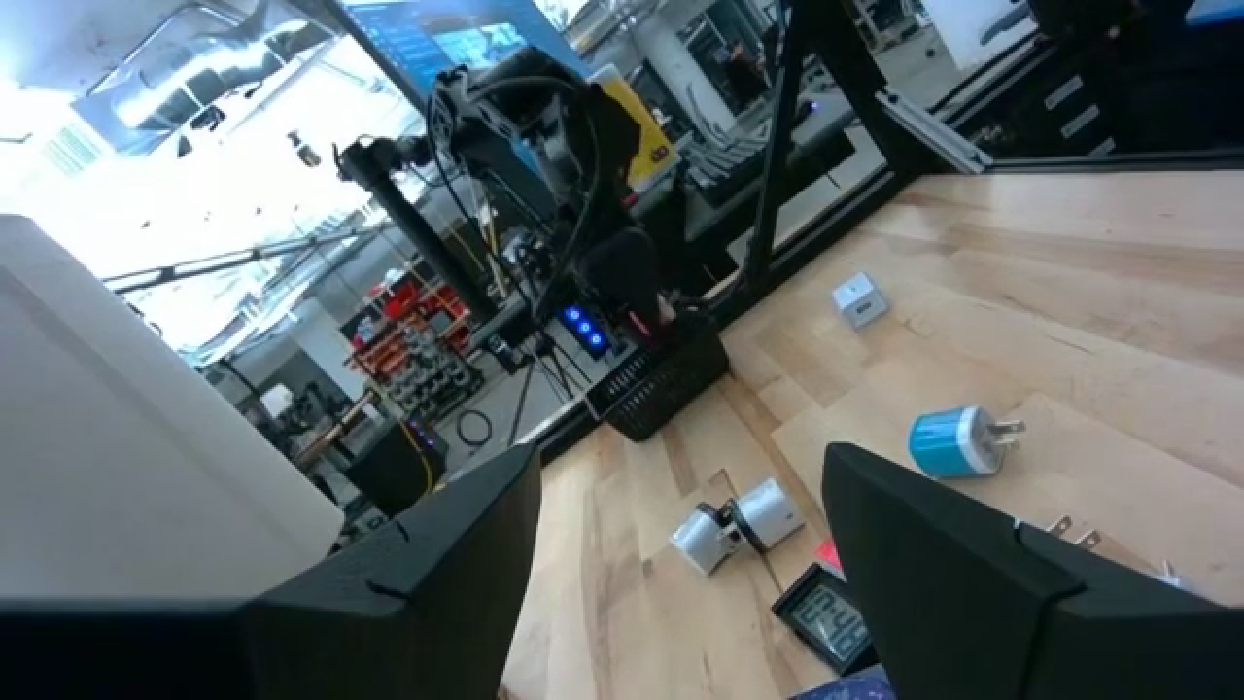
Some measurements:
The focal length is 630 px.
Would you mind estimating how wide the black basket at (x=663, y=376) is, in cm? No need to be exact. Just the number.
8

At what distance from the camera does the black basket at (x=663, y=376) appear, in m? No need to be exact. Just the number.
0.62

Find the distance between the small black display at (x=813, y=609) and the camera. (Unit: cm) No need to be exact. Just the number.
30

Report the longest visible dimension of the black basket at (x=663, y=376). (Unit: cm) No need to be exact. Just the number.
14

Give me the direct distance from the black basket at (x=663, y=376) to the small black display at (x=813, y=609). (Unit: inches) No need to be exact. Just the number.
13

